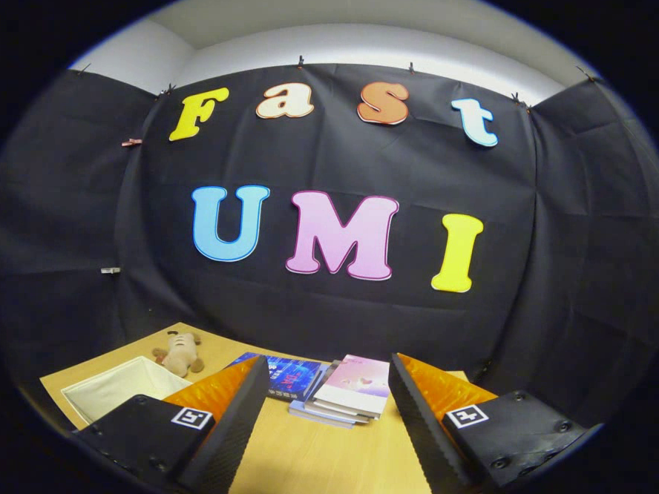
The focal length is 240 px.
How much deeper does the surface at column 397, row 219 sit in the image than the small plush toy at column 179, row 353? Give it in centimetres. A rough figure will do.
22
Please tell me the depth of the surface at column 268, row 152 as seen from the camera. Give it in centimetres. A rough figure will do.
82
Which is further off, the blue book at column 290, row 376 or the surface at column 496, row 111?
surface at column 496, row 111
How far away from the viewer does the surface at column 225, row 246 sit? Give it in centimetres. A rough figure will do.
86
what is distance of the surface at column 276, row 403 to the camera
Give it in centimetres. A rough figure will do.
49
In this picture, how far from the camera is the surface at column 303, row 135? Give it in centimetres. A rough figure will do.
80
